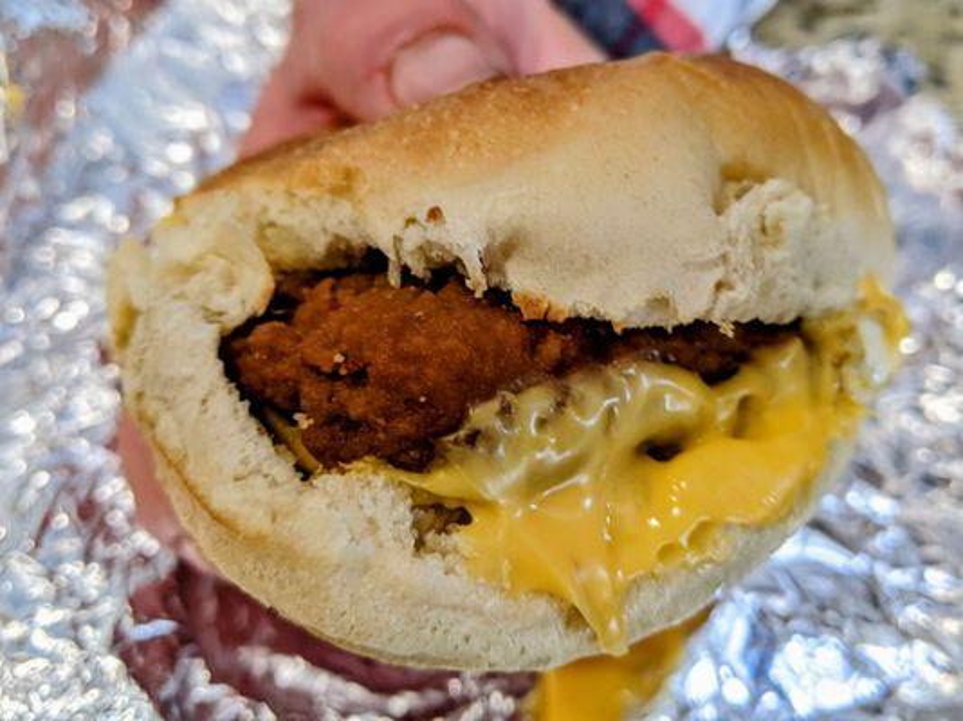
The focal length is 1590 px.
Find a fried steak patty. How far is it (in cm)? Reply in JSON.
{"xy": [430, 359], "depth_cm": 19.9}
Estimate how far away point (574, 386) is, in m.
0.209
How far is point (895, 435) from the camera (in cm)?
28.7
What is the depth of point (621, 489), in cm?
21.1
